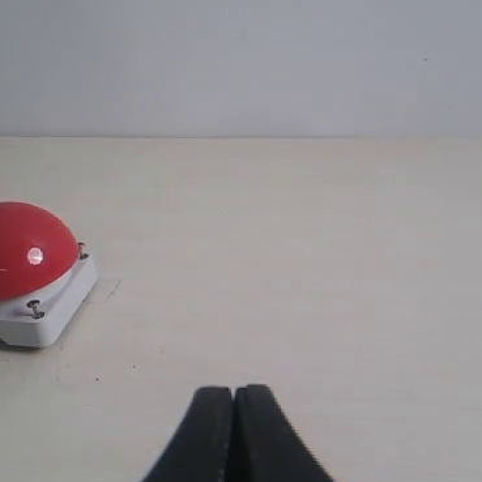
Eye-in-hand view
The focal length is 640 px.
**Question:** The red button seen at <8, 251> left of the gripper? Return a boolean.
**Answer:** True

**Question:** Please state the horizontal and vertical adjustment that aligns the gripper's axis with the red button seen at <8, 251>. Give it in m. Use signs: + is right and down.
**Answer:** (-0.133, 0.064)

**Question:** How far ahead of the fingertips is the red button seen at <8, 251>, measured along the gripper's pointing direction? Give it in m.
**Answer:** 0.274

